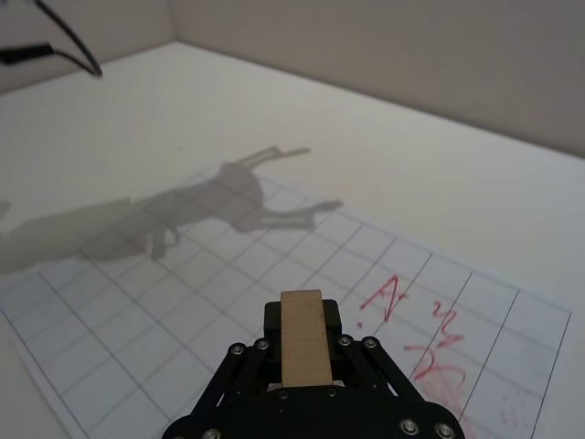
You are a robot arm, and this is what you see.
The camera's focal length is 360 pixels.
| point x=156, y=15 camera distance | 0.578 m |
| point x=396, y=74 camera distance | 0.377 m |
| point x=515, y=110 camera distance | 0.315 m |
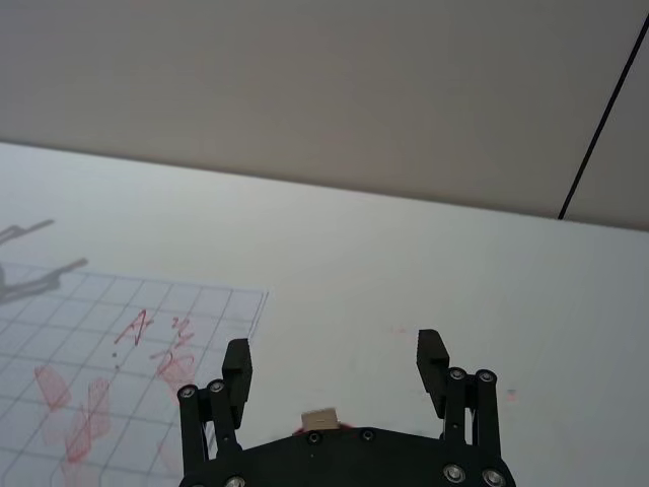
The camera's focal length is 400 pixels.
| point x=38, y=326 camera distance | 0.296 m |
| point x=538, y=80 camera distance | 0.330 m |
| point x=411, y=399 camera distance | 0.263 m |
